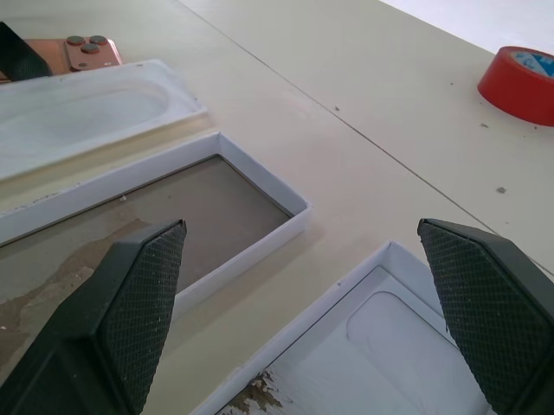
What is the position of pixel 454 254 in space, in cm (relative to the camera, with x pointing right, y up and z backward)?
(4.5, -1.2, -8.4)

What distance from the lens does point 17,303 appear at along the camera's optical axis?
0.164 m

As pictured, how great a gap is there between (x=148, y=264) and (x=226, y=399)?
9.5 centimetres

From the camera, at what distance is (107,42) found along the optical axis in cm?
34.7

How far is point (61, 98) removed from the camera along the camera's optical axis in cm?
28.0

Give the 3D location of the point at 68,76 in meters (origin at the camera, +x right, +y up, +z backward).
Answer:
(-0.176, 0.113, -0.291)

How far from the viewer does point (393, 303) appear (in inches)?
7.59

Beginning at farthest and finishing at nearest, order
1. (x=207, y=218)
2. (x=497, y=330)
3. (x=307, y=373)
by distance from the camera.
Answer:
(x=207, y=218), (x=307, y=373), (x=497, y=330)

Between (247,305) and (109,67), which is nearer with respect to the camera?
(247,305)

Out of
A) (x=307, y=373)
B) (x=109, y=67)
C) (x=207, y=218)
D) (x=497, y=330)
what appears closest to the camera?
(x=497, y=330)

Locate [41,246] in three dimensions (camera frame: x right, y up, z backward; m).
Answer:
(-0.129, -0.022, -0.189)

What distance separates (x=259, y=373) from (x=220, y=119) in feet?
0.706

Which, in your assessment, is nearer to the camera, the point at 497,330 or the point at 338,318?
the point at 497,330

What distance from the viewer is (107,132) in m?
0.266

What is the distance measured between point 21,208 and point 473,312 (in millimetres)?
218

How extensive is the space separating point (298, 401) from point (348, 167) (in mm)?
182

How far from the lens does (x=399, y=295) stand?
19.8 cm

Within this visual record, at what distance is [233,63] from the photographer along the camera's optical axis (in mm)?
384

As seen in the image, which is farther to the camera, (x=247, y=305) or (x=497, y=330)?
(x=247, y=305)

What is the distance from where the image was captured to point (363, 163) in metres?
0.285

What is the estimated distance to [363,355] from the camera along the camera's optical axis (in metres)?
0.169

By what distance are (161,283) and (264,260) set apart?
0.121 metres

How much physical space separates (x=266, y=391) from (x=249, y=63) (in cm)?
34.4
